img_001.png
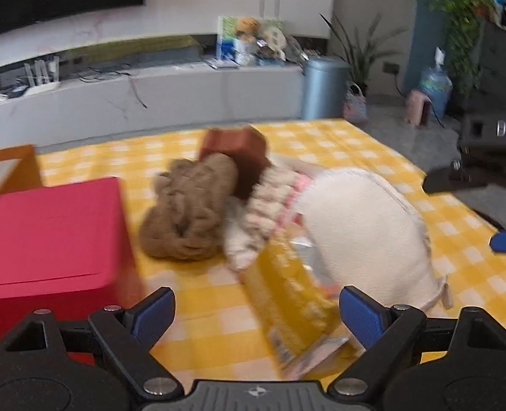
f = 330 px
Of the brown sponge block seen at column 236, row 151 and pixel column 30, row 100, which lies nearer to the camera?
brown sponge block seen at column 236, row 151
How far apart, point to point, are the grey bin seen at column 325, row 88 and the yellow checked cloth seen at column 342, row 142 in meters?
1.2
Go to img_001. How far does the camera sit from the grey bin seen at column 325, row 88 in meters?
1.6
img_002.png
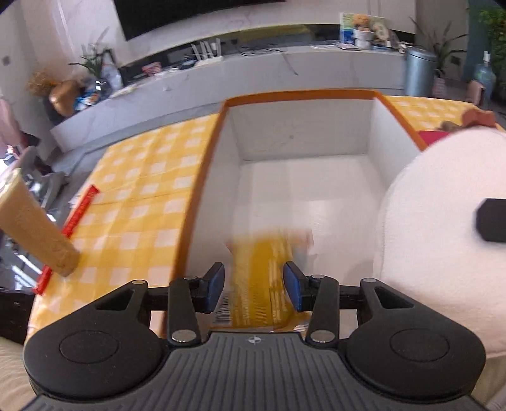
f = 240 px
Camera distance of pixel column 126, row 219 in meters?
0.3
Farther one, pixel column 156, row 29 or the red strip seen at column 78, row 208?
pixel column 156, row 29
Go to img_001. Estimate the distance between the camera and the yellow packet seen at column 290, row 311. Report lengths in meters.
0.2
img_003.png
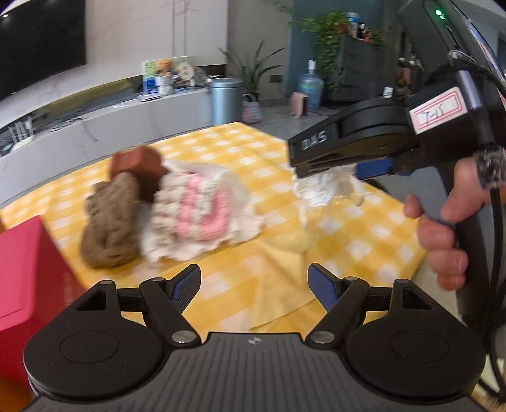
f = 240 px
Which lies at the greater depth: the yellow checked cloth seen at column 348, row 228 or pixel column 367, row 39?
pixel column 367, row 39
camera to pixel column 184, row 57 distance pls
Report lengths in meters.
1.5
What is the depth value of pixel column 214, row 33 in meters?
1.6
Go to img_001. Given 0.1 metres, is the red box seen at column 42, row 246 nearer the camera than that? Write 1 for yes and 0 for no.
0
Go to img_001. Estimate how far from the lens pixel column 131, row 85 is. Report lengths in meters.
1.5
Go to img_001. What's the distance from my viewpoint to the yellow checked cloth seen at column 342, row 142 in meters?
0.6
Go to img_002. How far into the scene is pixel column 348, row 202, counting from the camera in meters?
0.3
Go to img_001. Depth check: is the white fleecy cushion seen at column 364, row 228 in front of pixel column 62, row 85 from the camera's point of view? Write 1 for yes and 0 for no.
1
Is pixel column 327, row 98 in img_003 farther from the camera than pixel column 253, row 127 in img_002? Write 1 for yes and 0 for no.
1
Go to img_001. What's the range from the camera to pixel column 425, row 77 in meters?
2.2
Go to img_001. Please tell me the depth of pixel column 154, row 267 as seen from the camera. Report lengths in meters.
0.3
